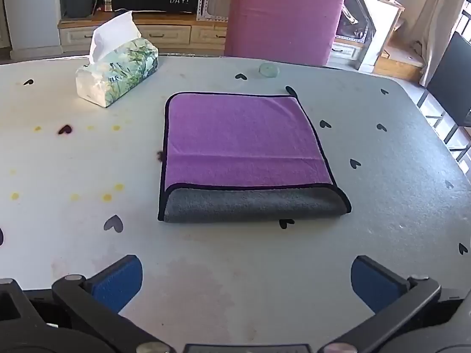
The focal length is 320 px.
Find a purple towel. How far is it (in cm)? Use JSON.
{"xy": [243, 142], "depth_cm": 55.5}
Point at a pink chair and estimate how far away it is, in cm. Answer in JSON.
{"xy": [284, 17], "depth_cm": 180.6}
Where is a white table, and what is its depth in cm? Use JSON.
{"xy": [35, 163], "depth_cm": 44.1}
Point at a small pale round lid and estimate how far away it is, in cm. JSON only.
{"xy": [269, 69], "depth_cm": 72.6}
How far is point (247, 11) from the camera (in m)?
1.729
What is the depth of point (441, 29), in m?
2.293
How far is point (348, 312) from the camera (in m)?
0.390
